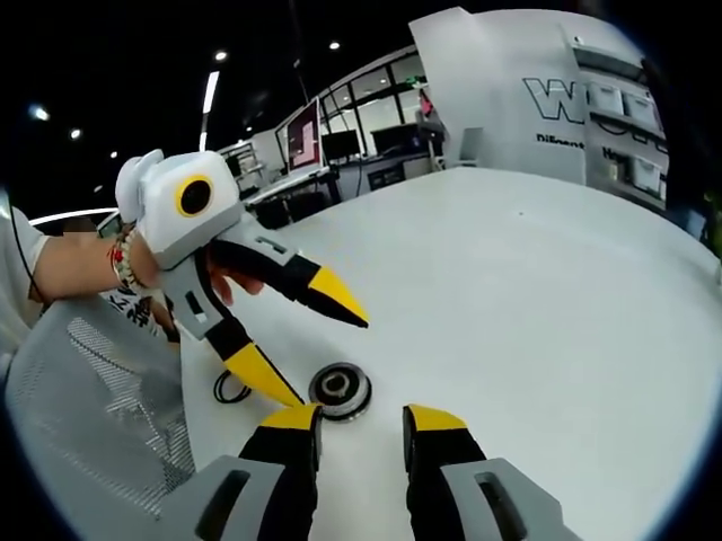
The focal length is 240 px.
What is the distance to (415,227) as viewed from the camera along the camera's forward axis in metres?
0.402

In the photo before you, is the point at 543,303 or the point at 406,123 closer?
the point at 543,303

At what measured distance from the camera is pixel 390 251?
13.31 inches

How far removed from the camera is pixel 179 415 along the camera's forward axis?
170 mm

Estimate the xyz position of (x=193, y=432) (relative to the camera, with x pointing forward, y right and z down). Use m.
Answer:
(0.144, -0.152, 0.126)

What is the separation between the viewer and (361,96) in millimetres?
3131

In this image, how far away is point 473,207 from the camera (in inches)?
17.32

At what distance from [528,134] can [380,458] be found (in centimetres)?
259.1

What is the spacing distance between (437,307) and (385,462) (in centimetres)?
14.9

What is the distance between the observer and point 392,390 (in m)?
0.159

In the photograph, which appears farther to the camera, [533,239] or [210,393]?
[533,239]

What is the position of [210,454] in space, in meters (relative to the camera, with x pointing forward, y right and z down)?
(0.127, -0.122, 0.131)

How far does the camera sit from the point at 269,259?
15.6 cm

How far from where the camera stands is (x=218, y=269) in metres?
0.183

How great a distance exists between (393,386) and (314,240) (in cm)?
35.1

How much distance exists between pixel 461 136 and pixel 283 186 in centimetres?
213.6

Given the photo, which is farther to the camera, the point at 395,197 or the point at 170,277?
the point at 395,197
